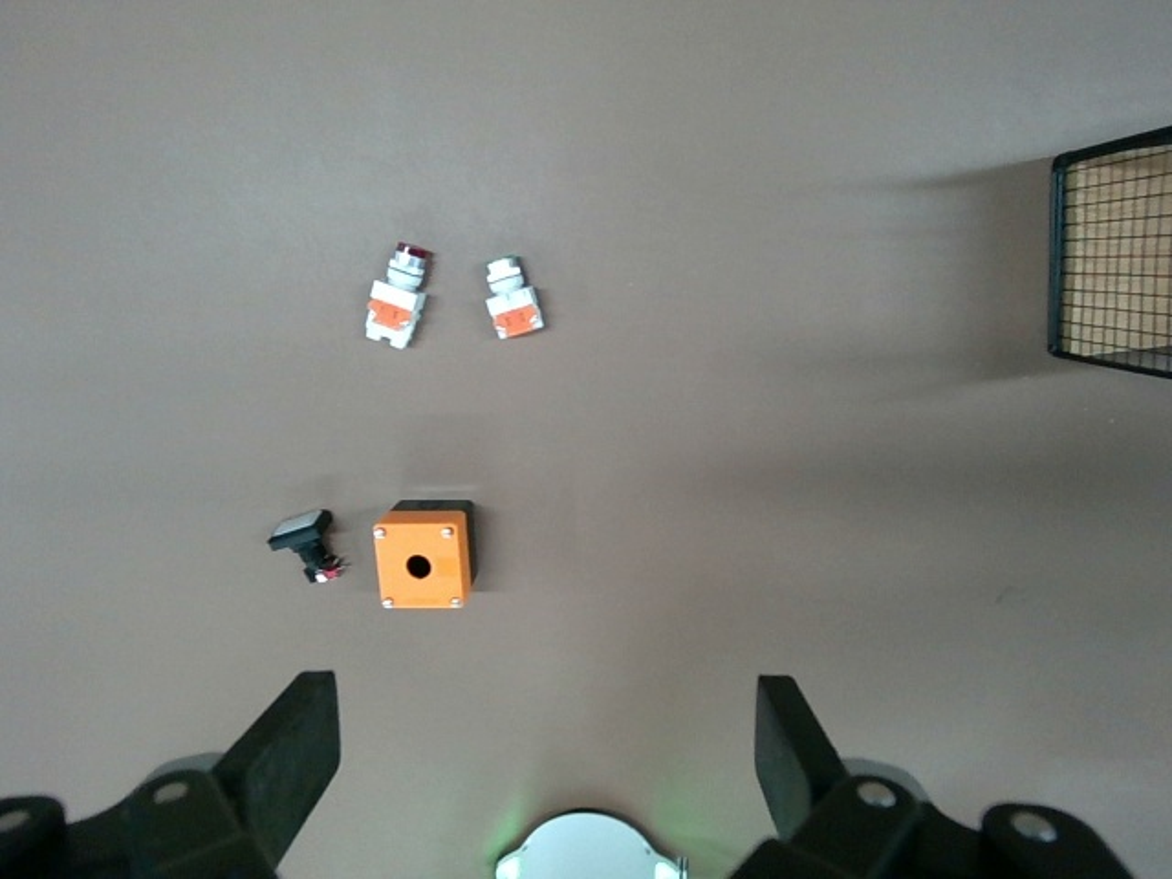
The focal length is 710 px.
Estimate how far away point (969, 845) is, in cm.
10.1
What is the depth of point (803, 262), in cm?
58.3
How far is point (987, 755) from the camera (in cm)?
68.9
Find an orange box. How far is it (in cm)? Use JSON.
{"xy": [425, 539], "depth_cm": 59.5}
